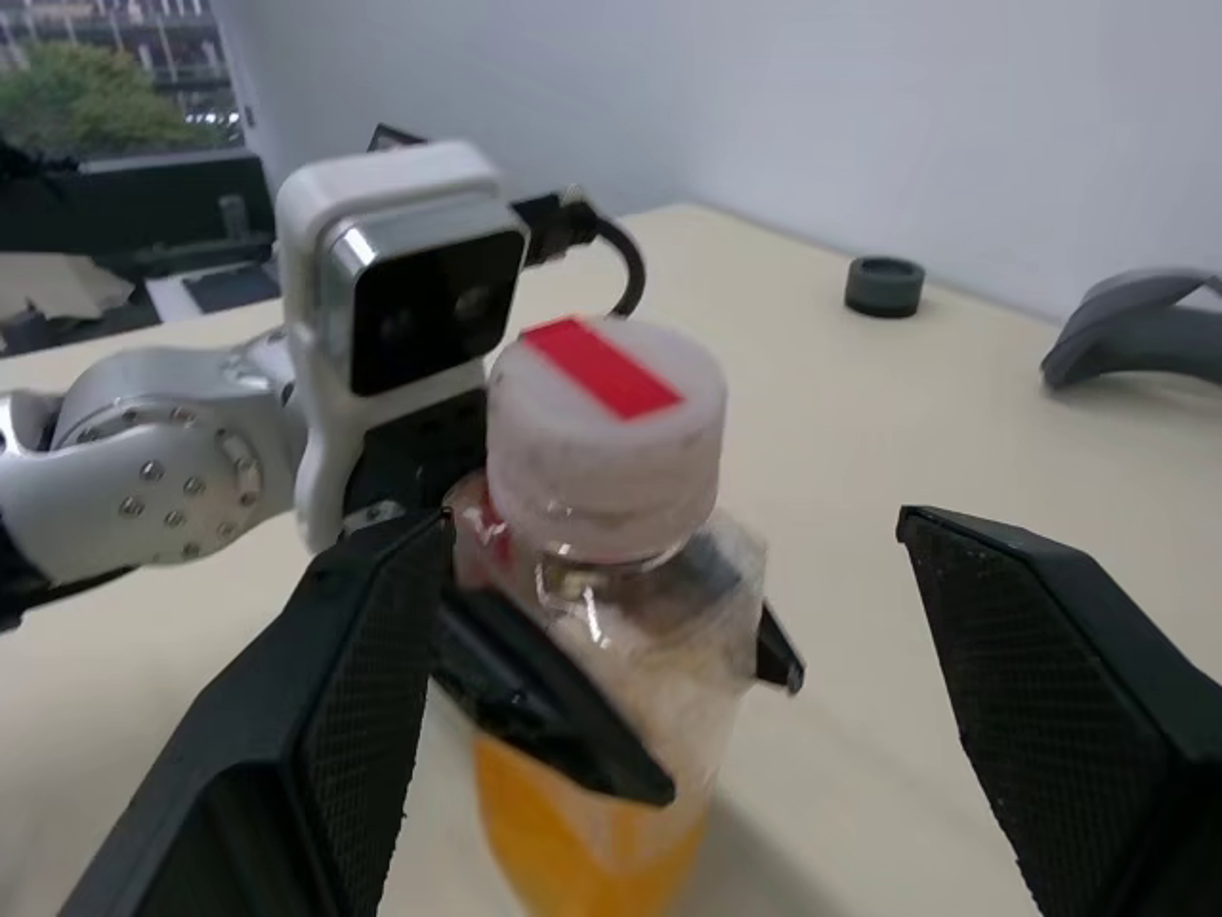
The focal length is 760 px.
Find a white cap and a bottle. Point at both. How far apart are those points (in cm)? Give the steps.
White cap: pixel (600, 478), depth ≈ 10.8 cm
Bottle: pixel (592, 524), depth ≈ 11.3 cm
Difference across the image ≈ 0.7 cm
Depth difference = 11.3 − 10.8 = 0.5 cm
Distance = √(difference across the image² + depth difference²) = √(0.7² + 0.5²) = 0.9 cm
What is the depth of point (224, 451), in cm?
21.4
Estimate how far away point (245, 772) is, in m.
0.06
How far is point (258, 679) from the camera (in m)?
0.06
